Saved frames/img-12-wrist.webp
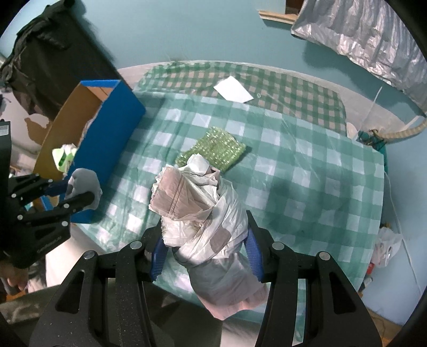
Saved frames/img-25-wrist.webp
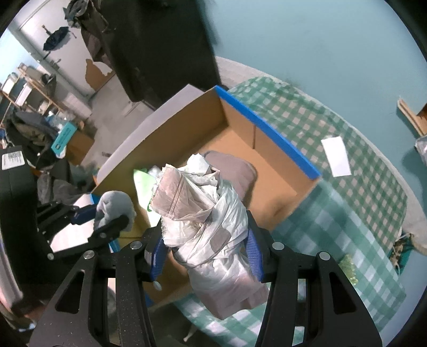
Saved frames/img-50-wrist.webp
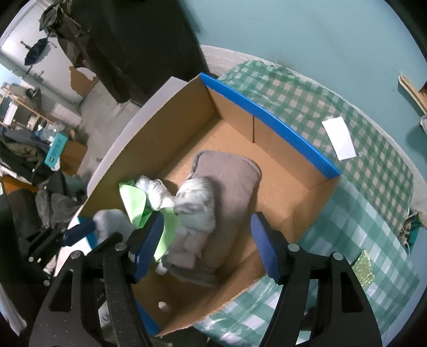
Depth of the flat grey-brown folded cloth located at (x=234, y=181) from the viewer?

23.6 cm

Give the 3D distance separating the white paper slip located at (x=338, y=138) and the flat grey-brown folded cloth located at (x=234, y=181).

59.3 cm

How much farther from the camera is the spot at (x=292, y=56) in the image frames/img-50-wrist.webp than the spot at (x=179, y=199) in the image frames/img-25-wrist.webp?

42.5 cm

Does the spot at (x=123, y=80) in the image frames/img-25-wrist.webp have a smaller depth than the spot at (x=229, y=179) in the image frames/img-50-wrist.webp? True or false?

false

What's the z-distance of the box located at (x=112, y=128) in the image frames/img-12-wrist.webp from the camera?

28.4 cm

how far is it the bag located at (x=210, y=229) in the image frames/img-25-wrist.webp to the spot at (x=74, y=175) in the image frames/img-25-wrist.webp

168.1 cm

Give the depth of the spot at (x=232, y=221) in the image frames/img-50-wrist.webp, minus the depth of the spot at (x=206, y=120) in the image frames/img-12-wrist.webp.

-10.4 cm

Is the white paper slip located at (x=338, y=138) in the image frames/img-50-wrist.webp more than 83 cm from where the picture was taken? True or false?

false

